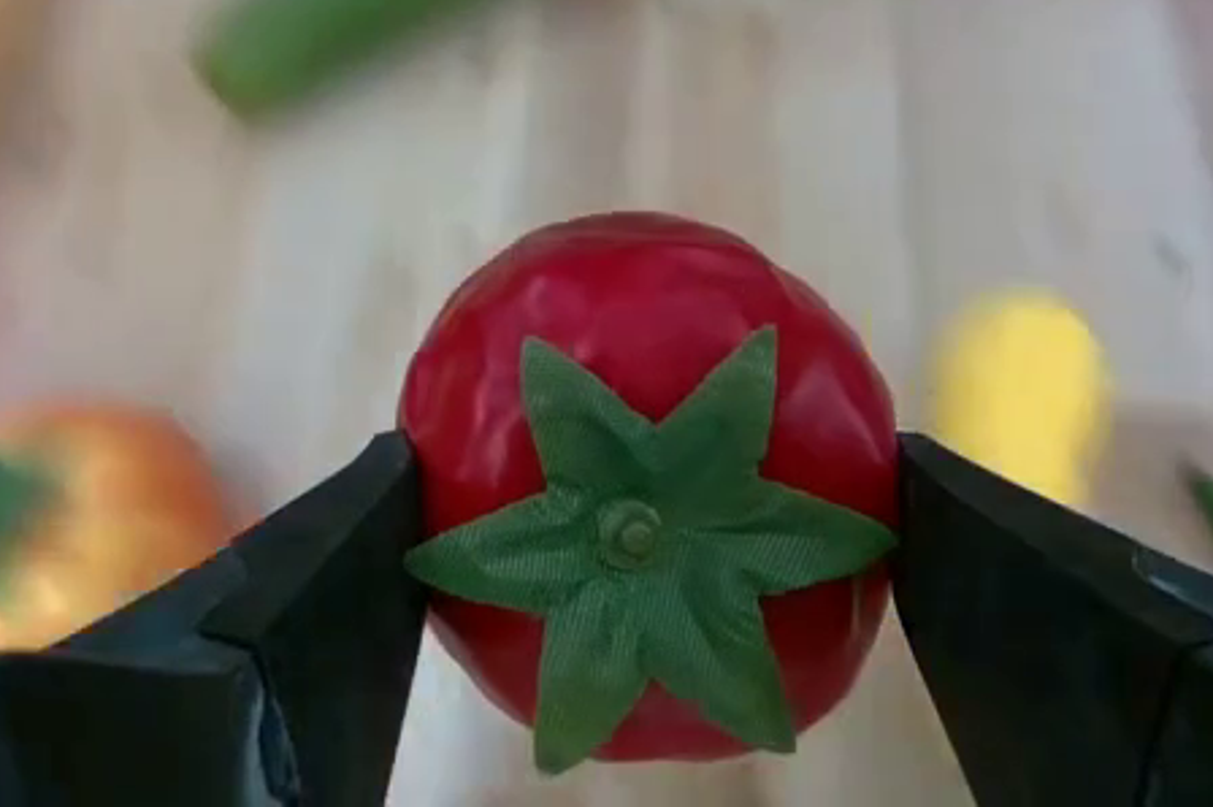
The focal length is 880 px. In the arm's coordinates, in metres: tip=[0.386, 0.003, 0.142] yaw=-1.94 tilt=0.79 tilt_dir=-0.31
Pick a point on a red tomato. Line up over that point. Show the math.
Red tomato: pixel (645, 469)
Where the gripper would land: (658, 482)
Gap right in the picture: about -0.001 m
Gap up in the picture: about -0.005 m
Picture right, in the arm's axes = (cos(yaw), sin(yaw)) = (cos(-1.94), sin(-1.94)) = (-0.361, -0.933)
Picture up, in the arm's axes = (-sin(yaw), cos(yaw)) = (0.933, -0.361)
Move = gap right * picture right + gap up * picture up = -0.001 * (-0.361, -0.933) + (-0.005) * (0.933, -0.361) = (-0.004, 0.003) m
Goal = tip + move = (0.386, 0.003) + (-0.004, 0.003) = (0.382, 0.006) m
Length of the move = sqrt((-0.004)^2 + 0.003^2) = 0.005 m
Already lined up (within 0.02 m)? 0.005 < 0.02, so yes
